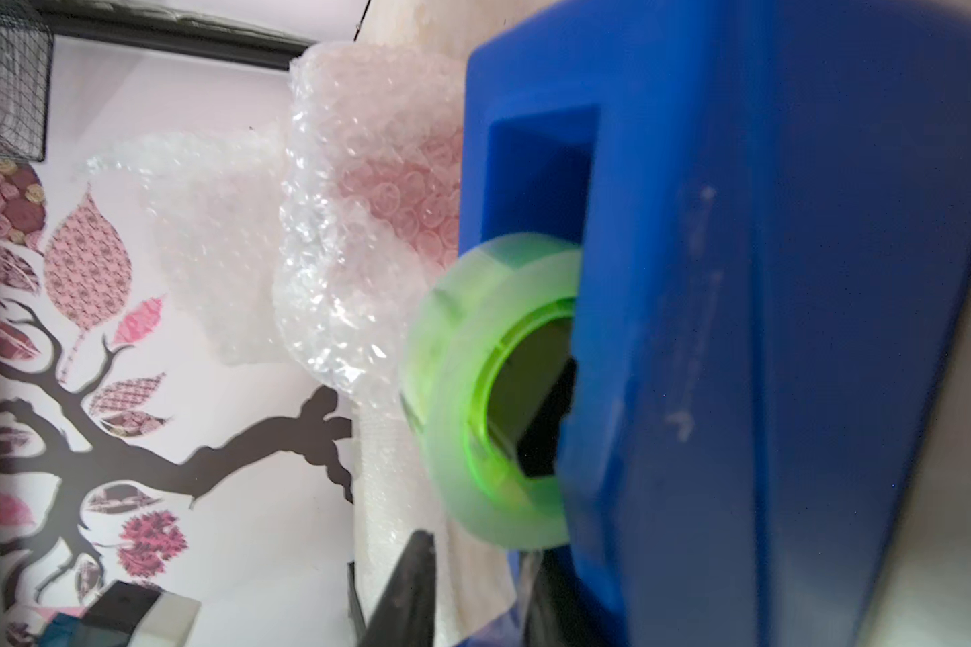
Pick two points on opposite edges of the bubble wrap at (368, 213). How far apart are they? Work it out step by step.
True size ≈ 11.0 cm
Opposite edges: (354, 398), (382, 47)
Size in pixels = sqrt((382 - 354)^2 + (398 - 47)^2) = 352 px
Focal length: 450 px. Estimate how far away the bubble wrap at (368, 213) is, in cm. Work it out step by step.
Depth = focal length * true size / size in pixels = 450 * 11.0 / 352 = 14.1 cm
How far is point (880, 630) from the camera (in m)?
0.09
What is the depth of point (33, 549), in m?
0.57
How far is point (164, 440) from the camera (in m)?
0.63
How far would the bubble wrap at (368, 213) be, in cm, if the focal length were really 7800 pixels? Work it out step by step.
Depth = focal length * true size / size in pixels = 7800 * 11.0 / 352 = 243.8 cm
